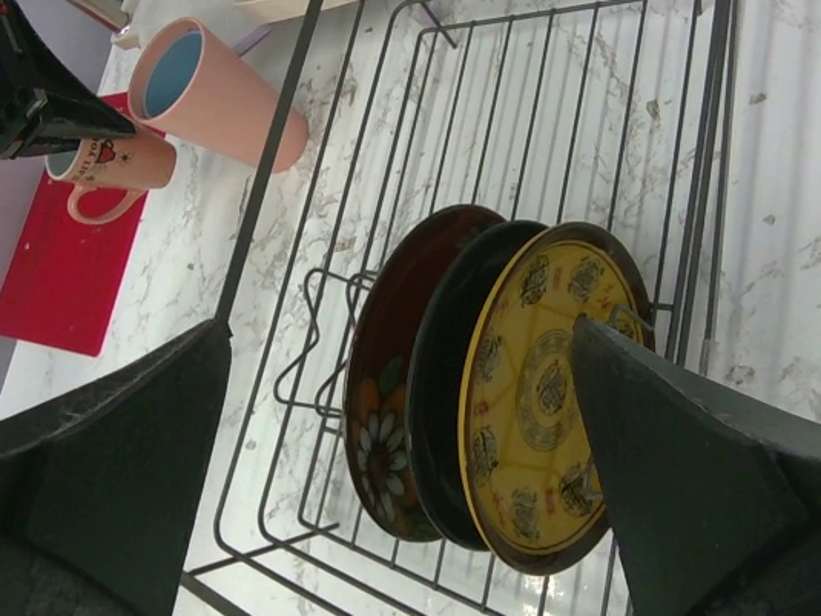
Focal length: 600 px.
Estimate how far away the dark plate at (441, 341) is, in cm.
24.2
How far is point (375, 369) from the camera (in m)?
0.249
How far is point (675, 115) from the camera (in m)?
0.355
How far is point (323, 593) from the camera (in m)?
0.387
